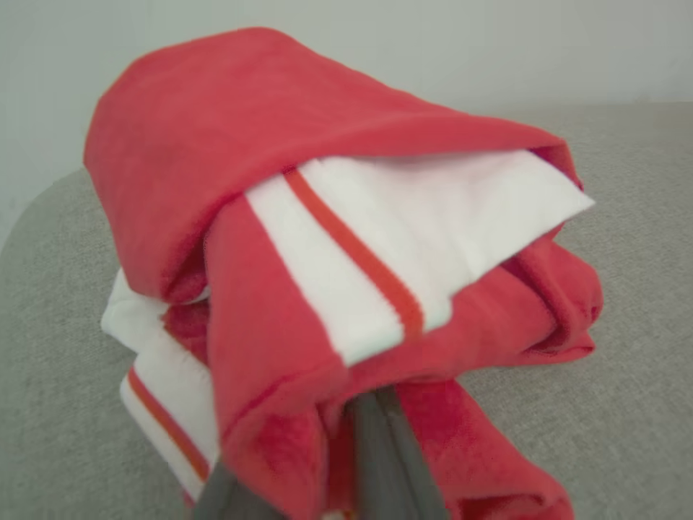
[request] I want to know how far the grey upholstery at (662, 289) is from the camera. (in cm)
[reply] 14.4 cm
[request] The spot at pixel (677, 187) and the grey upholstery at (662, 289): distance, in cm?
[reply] 8.8 cm
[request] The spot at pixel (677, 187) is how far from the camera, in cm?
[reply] 19.5 cm
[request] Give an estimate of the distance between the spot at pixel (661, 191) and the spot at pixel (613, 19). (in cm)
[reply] 35.2 cm
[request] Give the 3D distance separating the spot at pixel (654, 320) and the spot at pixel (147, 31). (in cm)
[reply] 37.0 cm
